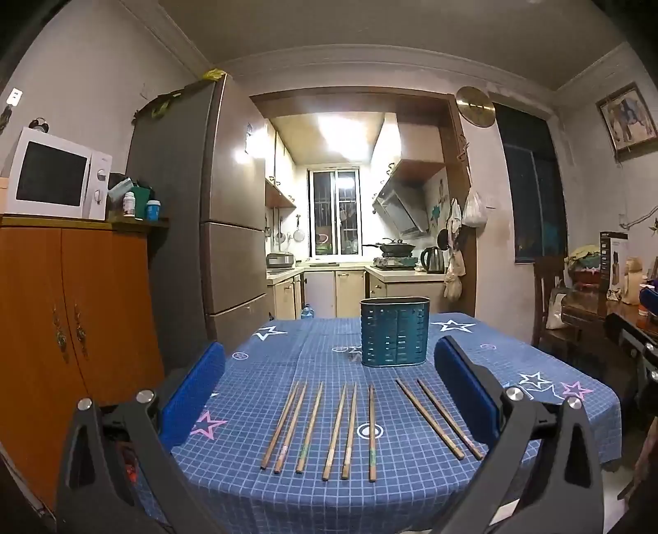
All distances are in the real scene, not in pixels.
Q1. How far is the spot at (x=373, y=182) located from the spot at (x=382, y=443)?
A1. About 136.8 inches, straight-line.

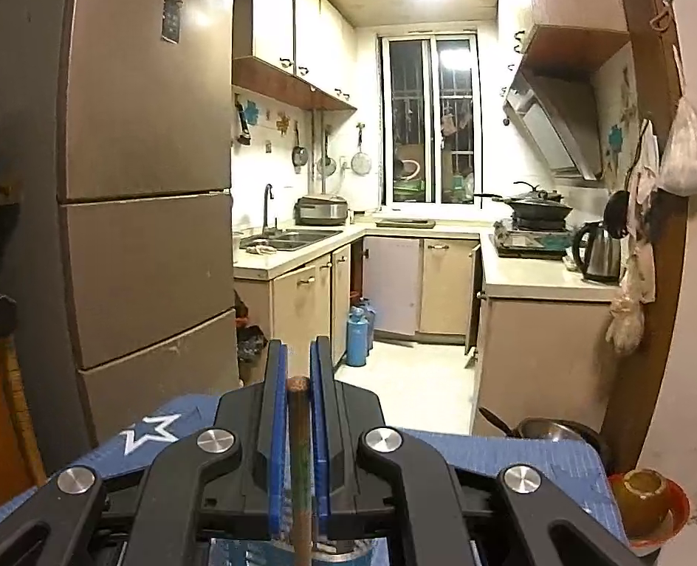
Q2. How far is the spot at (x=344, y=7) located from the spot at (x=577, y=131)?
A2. About 72.1 inches, straight-line.

